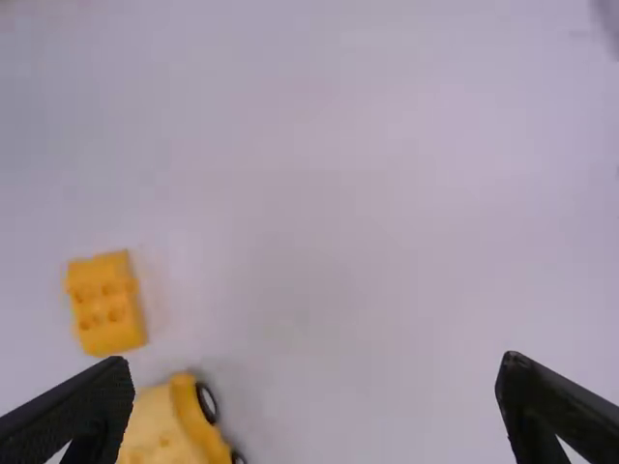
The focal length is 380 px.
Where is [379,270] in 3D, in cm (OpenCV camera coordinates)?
(4.7, 2.3, 26.1)

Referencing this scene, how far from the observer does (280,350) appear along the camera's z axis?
0.816 ft

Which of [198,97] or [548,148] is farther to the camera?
[548,148]

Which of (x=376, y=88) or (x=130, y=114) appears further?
(x=376, y=88)

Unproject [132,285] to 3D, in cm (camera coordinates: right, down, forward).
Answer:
(-10.9, 3.0, 23.1)

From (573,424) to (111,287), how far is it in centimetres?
22.3

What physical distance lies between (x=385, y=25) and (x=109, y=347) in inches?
11.15

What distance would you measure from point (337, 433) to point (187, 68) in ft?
0.864

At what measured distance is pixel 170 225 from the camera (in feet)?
0.804

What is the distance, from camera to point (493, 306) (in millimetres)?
270

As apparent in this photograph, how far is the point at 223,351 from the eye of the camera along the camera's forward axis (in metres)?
0.244

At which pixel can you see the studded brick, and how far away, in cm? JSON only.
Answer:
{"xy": [107, 304], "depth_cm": 21.9}

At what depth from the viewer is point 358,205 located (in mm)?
262

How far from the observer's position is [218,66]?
10.07 inches

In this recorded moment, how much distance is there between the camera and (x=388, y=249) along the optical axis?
26.2 cm

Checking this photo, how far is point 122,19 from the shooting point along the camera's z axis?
250mm

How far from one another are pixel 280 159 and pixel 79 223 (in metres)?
0.135

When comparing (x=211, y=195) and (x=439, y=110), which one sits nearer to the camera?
(x=211, y=195)
